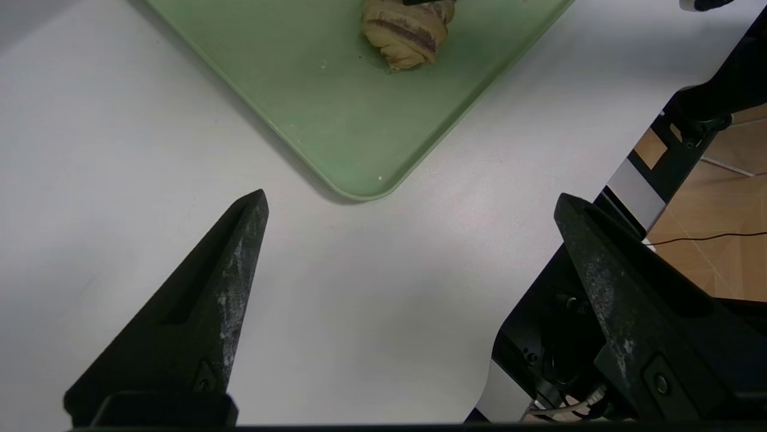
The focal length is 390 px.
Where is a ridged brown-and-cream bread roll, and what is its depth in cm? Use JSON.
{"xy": [408, 33], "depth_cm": 26.2}
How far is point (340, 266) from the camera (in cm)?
27.7
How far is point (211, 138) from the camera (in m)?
0.258
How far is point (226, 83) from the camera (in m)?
0.259
